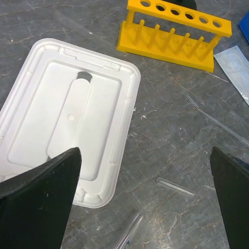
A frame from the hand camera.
If I'm looking through this camera, how far away is the point at (x=102, y=164)? Measure in inches.
Answer:
about 15.8 inches
If I'm looking through this camera, how far away is the point at (x=207, y=211)? Measure in inches.
Answer:
about 16.1 inches
If I'm looking through this camera, how far away is the point at (x=12, y=179)? Measure in inches.
Answer:
about 3.9 inches
If I'm looking through this camera, how far away is the point at (x=25, y=15)? Measure in inches.
Answer:
about 19.5 inches
If I'm looking through this camera, how far away is the point at (x=179, y=229)? Measure in inches.
Answer:
about 15.4 inches
